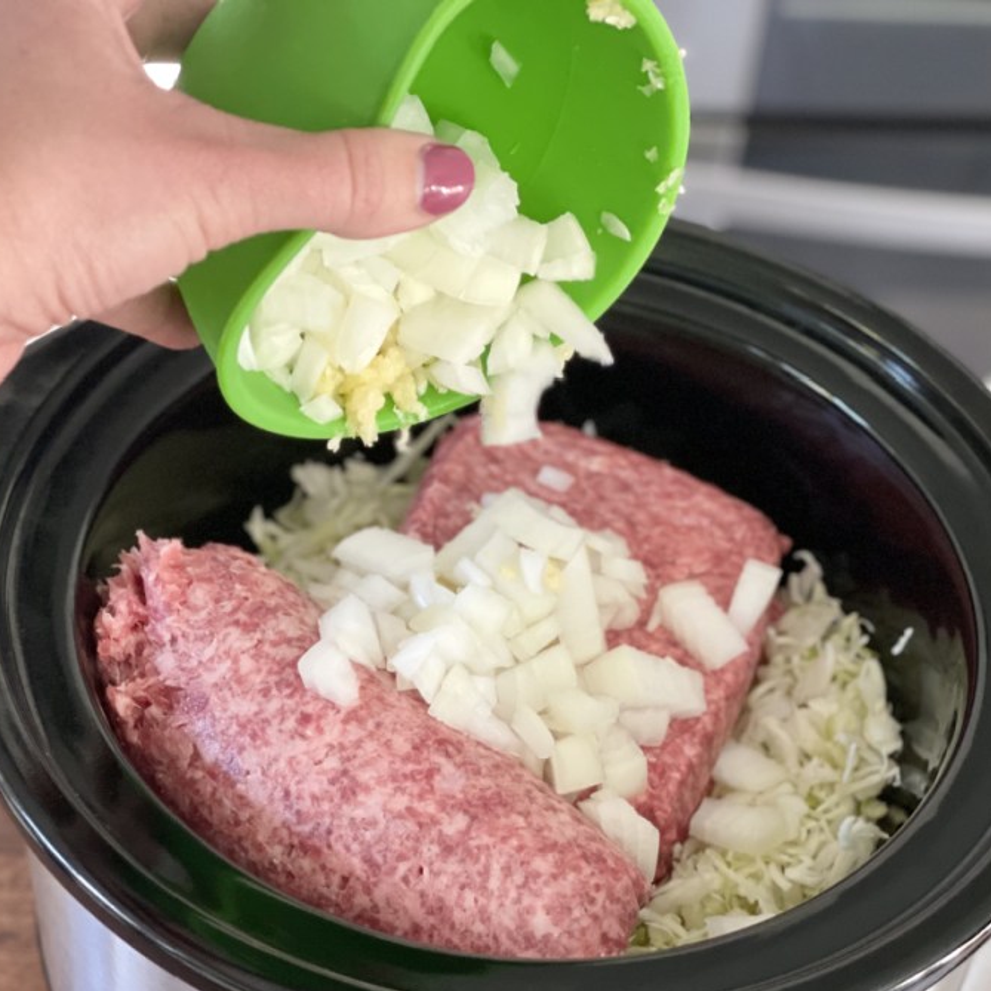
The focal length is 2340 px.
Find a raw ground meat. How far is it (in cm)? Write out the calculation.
Location: (341, 773)
Edge pixels: (99, 615), (618, 951)
Span in the image = √((618 - 99)² + (951 - 615)²) = 618 px
Real span ≈ 17.1 cm
Depth = focal length · real span / span in the image = 2340 · 17.1 / 618 = 64.7 cm
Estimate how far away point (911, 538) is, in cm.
71.4
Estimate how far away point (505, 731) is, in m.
0.686
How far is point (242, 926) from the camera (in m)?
0.572
